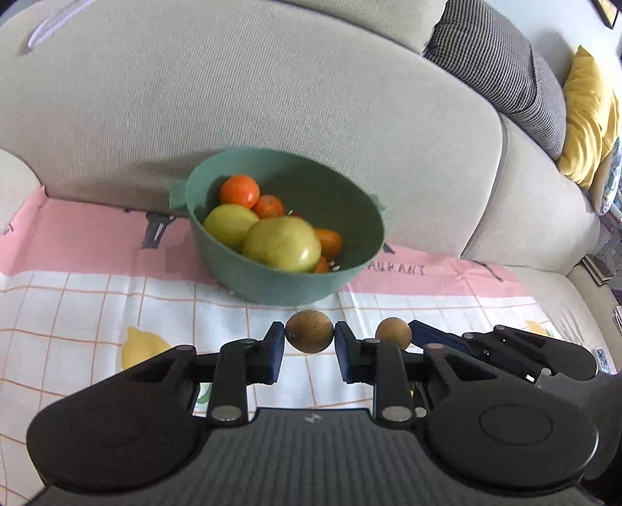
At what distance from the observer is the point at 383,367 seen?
0.083 meters

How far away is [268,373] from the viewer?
94 mm

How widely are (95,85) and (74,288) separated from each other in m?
0.237

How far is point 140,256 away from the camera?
25.3 centimetres

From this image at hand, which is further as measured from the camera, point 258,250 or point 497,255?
point 497,255

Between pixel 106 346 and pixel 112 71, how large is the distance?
0.300 m

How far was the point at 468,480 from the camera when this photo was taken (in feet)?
0.120

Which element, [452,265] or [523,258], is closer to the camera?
[452,265]

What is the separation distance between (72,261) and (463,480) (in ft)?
1.084

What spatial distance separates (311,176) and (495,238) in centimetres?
44.9

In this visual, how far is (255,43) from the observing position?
265mm

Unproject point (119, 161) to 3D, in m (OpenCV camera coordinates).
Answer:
(-0.236, -0.117, 0.279)

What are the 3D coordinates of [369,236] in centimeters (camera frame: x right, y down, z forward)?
(5.7, -2.2, 29.4)

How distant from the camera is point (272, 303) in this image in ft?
0.818

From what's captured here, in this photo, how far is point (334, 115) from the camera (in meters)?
0.331

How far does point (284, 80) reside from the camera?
295 millimetres

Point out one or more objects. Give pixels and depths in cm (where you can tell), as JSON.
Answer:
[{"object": "small brown round fruit", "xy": [310, 330], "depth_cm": 13.4}, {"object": "green bowl", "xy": [279, 288], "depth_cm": 22.3}, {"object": "yellow cushion", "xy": [586, 116]}, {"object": "beige backrest", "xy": [272, 85], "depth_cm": 29.3}, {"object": "grey striped cushion", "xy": [501, 66], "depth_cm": 37.2}]

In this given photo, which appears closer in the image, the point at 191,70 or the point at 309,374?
the point at 309,374
